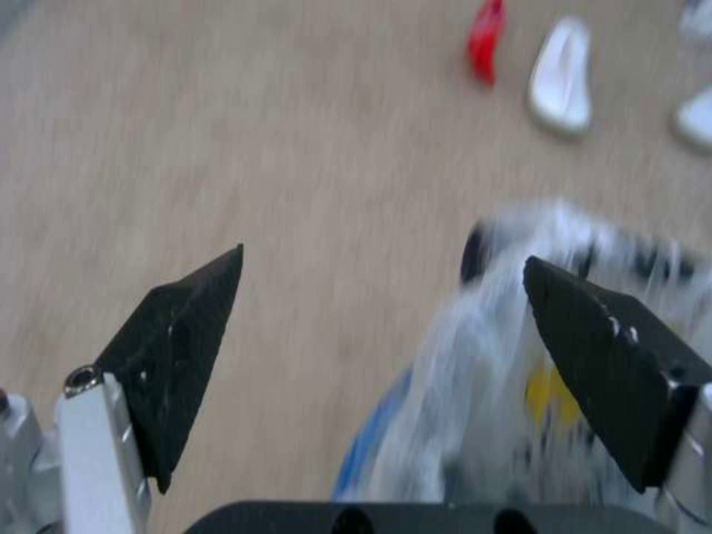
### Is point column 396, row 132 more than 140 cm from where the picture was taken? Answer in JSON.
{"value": false}

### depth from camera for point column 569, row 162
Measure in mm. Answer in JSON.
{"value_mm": 579}

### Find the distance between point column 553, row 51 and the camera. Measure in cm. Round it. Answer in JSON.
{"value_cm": 66}

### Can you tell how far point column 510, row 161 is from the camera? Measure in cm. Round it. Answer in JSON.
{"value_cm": 57}

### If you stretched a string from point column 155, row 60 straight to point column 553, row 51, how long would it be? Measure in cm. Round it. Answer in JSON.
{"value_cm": 70}

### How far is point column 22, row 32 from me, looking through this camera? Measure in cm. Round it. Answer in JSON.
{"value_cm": 60}

